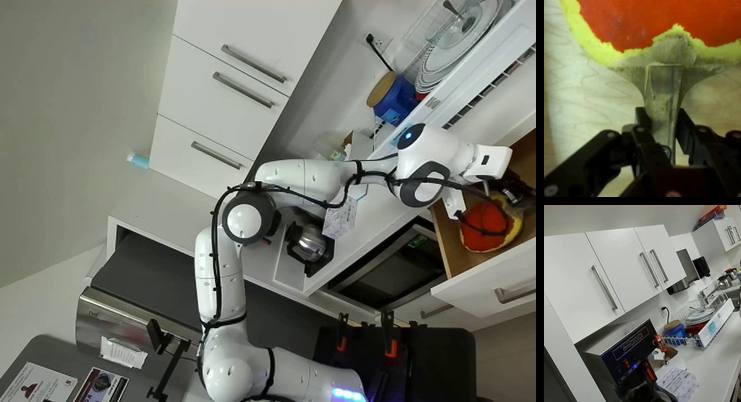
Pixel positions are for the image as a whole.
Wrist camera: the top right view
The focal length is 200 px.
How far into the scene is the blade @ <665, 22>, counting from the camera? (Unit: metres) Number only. 0.126
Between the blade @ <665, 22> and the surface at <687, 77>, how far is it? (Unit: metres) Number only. 0.042
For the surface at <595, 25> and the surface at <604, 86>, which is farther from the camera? surface at <604, 86>
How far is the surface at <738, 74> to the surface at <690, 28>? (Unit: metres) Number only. 0.103
